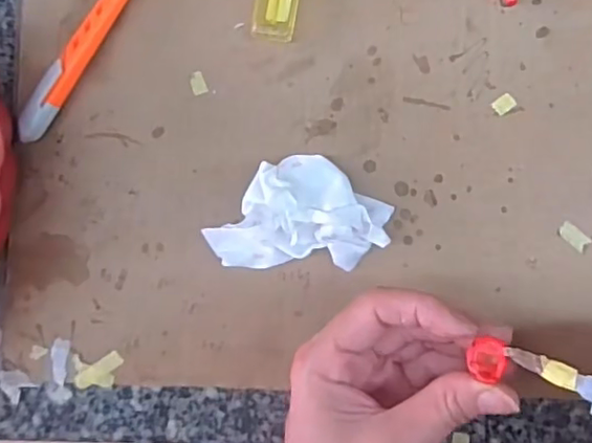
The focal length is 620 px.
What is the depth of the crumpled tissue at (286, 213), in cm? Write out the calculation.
Opposite edges: (201, 233), (389, 235)
Real size ≈ 9.3 cm
Apparent size = sqrt((389 - 201)^2 + (235 - 233)^2) = 188 px
Depth = focal length * real size / apparent size = 620 * 9.3 / 188 = 30.7 cm
